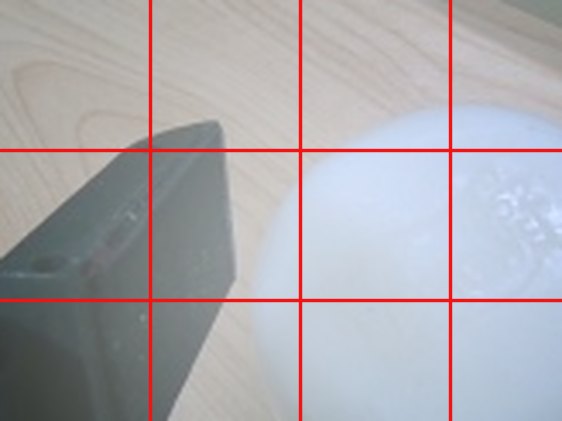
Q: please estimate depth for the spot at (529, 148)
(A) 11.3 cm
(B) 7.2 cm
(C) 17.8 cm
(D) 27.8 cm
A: A
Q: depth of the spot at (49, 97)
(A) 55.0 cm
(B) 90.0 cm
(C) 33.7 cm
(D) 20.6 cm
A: D
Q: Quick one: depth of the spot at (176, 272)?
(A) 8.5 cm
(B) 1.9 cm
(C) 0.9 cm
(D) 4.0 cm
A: A
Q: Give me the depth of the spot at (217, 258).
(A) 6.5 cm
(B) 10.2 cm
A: B
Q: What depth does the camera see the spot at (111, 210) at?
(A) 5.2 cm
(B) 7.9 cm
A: B
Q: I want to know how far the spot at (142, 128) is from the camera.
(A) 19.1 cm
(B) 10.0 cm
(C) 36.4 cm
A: A
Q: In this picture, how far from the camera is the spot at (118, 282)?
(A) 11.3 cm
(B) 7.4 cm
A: B
